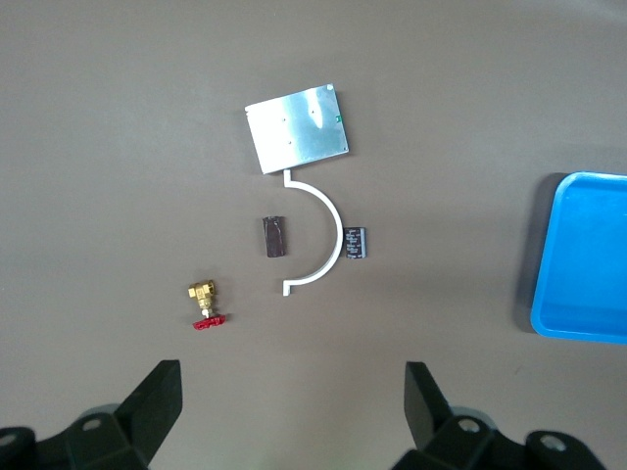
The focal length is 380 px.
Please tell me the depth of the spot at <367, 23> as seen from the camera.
55.4 cm
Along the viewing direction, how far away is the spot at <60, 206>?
60.8 cm
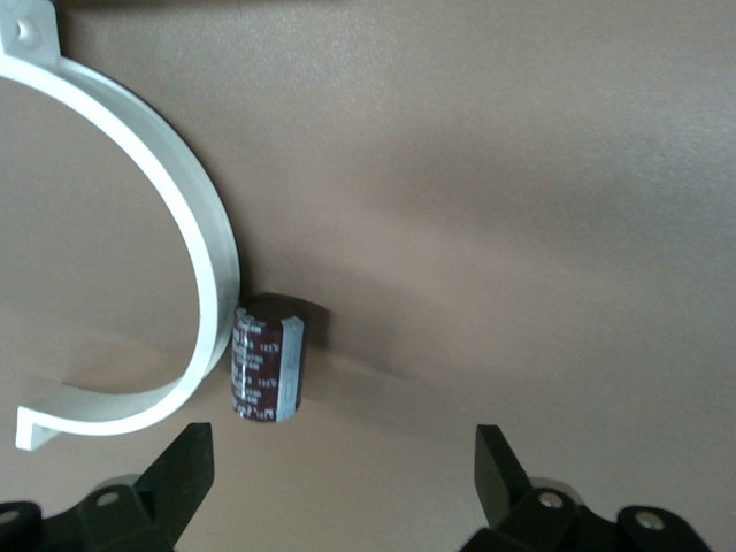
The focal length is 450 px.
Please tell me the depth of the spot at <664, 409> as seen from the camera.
18.9 cm
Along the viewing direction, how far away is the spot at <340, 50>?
15.3 cm
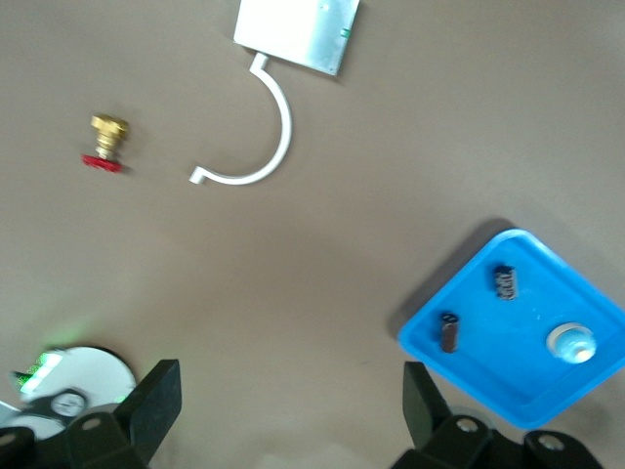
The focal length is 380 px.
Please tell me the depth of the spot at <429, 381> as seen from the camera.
13.2 cm
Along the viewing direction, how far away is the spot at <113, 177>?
56.6 cm
